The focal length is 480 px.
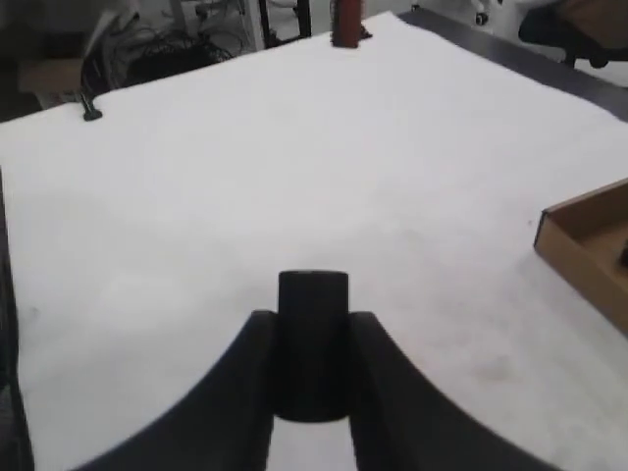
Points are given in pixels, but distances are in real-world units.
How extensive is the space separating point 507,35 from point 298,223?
4.686 feet

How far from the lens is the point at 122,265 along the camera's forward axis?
40.3cm

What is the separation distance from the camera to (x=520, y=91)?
0.583 meters

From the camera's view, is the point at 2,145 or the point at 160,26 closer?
the point at 2,145

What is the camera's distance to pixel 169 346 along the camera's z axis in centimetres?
33.9

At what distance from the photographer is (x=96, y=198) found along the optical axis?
47.7 centimetres

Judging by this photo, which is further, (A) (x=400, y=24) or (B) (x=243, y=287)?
(A) (x=400, y=24)

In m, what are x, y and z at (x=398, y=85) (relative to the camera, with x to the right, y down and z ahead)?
(0.106, -0.165, 0.616)

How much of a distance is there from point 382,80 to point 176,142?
0.906 ft

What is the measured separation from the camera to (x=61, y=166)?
524mm

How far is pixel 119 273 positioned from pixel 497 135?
15.61 inches

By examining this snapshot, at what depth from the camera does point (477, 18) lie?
9.011ft

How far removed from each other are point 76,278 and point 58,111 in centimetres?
32.4

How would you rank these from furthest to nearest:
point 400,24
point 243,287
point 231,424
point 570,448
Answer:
point 400,24 → point 243,287 → point 570,448 → point 231,424

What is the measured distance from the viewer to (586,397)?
291mm

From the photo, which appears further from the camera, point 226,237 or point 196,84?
point 196,84

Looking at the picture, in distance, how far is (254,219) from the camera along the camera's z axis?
0.437 metres

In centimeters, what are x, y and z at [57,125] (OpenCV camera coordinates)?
(-31.8, -11.0, 59.7)

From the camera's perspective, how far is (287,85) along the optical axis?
25.19 inches

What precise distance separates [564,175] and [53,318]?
456mm

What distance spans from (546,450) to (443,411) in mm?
244

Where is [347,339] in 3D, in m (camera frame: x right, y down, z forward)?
(0.007, 0.029, 0.112)

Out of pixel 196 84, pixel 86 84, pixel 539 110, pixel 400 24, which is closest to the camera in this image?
pixel 539 110
